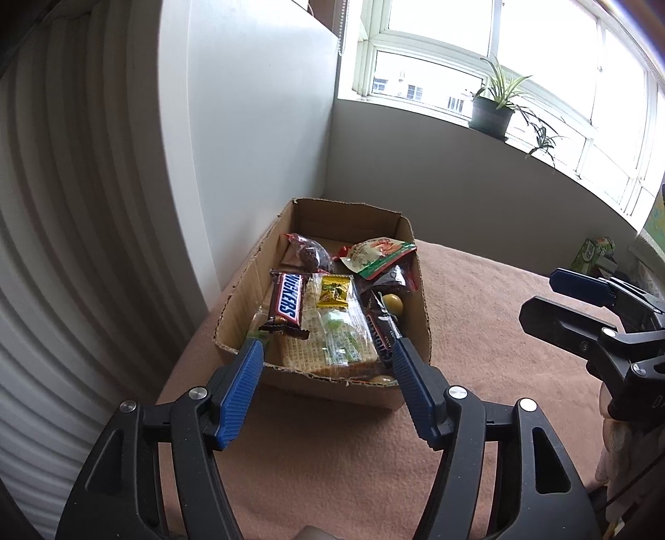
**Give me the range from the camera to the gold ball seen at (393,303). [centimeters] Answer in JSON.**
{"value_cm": 24.9}

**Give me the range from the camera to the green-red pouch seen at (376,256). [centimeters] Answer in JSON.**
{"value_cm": 29.6}

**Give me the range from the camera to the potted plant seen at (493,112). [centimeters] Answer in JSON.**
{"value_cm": 53.1}

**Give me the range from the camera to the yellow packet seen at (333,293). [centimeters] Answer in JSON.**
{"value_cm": 23.1}

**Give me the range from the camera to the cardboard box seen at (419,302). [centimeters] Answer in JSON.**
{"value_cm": 23.3}

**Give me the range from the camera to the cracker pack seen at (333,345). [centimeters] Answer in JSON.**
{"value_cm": 20.7}

